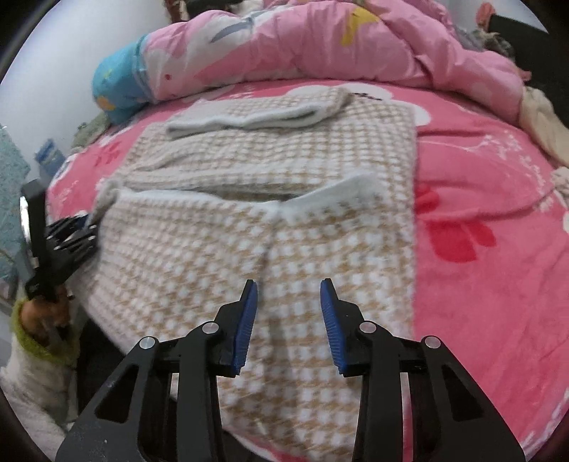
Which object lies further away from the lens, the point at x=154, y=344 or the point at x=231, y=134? the point at x=231, y=134
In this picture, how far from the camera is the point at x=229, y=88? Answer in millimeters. roughly 402 mm
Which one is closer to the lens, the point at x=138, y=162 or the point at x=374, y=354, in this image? the point at x=374, y=354
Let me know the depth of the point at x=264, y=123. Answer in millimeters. roughly 193 mm
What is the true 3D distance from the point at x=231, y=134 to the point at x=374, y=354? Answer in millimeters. roughly 217 mm
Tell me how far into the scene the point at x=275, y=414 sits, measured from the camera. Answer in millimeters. roughly 84 mm
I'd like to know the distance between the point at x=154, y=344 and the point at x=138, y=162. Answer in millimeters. roughly 274 mm
